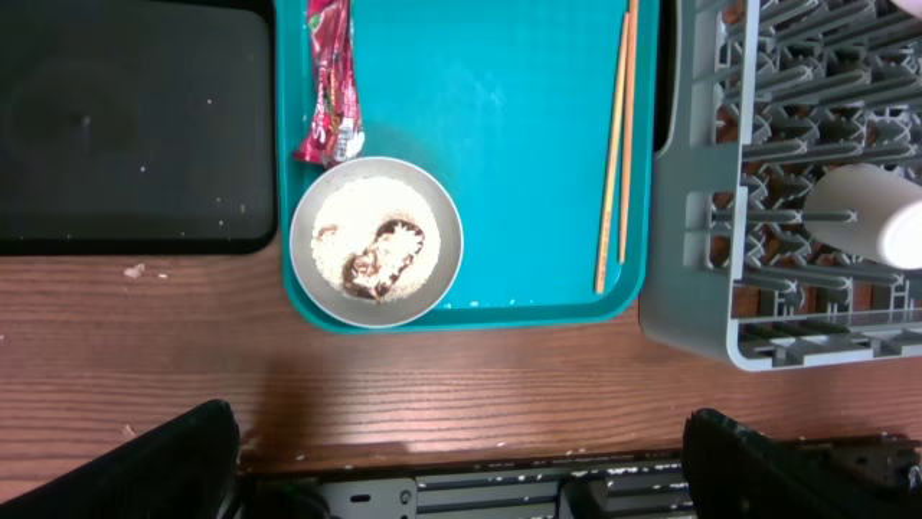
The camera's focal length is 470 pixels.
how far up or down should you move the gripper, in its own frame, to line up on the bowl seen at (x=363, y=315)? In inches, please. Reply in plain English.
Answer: In the gripper's own frame, the vertical correction needed to align with the bowl seen at (x=363, y=315) is 4.5 inches down.
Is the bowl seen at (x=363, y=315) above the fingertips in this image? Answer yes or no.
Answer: Yes.
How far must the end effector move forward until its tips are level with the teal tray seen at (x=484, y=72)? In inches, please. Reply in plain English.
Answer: Measured along the approach axis, the fingertips are short of the teal tray seen at (x=484, y=72) by 13.2 inches.
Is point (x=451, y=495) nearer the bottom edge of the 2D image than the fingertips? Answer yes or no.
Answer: Yes.
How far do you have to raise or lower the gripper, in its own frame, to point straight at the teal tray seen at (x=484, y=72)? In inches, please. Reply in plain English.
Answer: The gripper's vertical error to the teal tray seen at (x=484, y=72), expressed in its own frame, is 1.7 inches up.
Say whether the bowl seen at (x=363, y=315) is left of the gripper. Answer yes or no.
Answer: yes
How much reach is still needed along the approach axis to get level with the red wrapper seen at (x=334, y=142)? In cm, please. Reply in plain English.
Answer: Along the gripper's pointing direction, the red wrapper seen at (x=334, y=142) lies ahead of the fingertips by 25.1 centimeters.
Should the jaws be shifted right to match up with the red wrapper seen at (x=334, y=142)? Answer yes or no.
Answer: no
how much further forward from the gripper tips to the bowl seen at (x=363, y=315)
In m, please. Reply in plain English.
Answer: Along where the gripper points, the separation between its tips and the bowl seen at (x=363, y=315) is 0.218 meters.
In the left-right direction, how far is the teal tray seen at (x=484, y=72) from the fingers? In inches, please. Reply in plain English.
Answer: I need to move sideways to line up with the teal tray seen at (x=484, y=72), and the move is 0.7 inches to the right.
